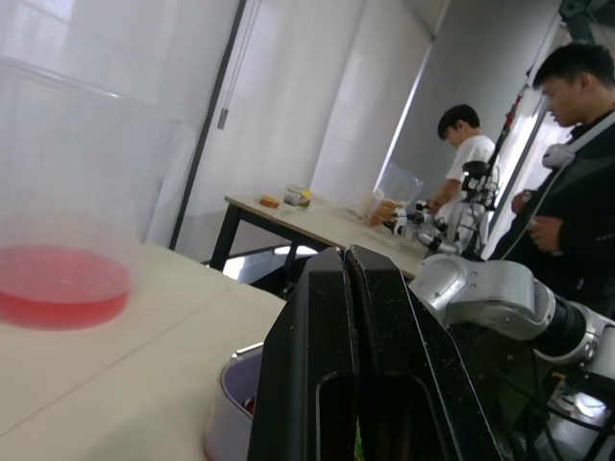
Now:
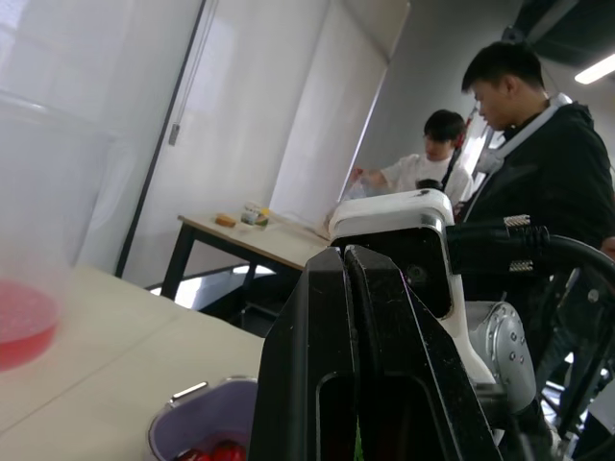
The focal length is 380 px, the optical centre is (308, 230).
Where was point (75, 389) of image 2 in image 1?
[150, 345]
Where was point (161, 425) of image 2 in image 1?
[230, 375]
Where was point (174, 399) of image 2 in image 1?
[238, 354]
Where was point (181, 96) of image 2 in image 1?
[227, 81]
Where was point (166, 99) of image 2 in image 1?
[214, 84]
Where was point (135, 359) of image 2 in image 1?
[197, 323]
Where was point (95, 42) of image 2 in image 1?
[150, 31]
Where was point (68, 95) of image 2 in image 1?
[127, 83]
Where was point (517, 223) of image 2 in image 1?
moved
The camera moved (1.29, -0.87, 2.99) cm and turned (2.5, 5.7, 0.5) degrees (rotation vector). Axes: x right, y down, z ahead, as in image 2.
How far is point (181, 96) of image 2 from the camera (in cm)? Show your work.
Same point in image 1: (227, 81)
Lens distortion: small
Without the rotation = (227, 81) rotated by (-2.5, -5.7, -0.5) degrees = (187, 97)
Disparity in x = 187 - 181 = 6 px, too small to triangulate
Depth ~ 128.3 cm
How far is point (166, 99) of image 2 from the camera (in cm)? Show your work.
Same point in image 1: (214, 84)
Lens distortion: small
Without the rotation = (214, 84) rotated by (-2.5, -5.7, -0.5) degrees = (173, 100)
Disparity in x = 173 - 166 = 7 px, too small to triangulate
Depth ~ 123.1 cm
